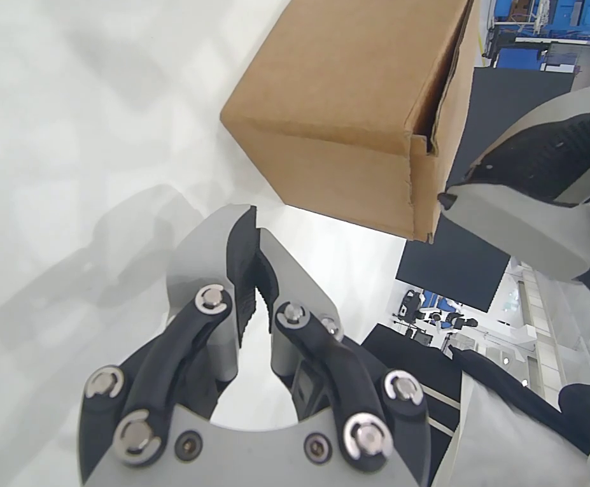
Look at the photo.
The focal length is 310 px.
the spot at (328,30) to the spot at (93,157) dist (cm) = 11
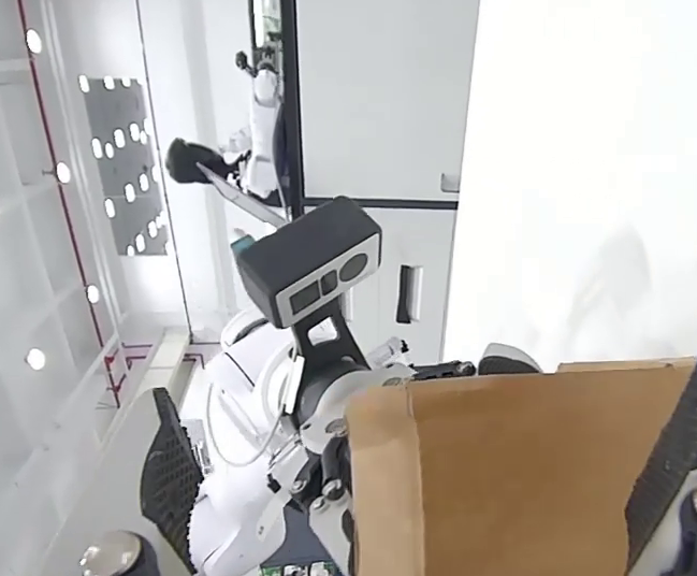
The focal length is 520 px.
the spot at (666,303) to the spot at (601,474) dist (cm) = 16
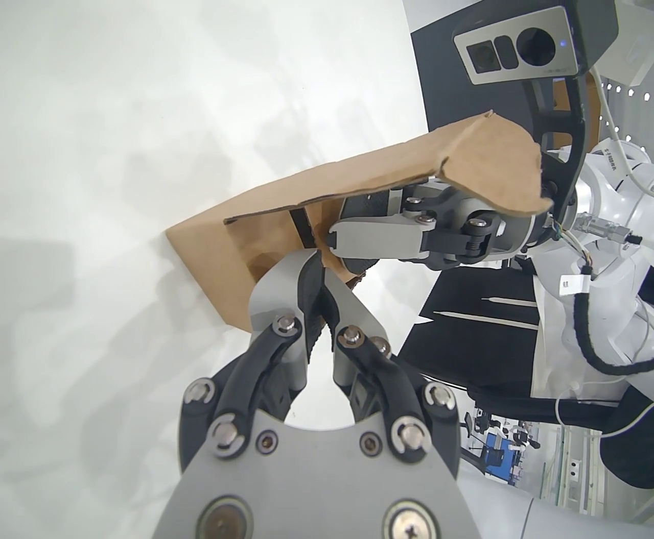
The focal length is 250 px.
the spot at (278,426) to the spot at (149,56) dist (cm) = 21
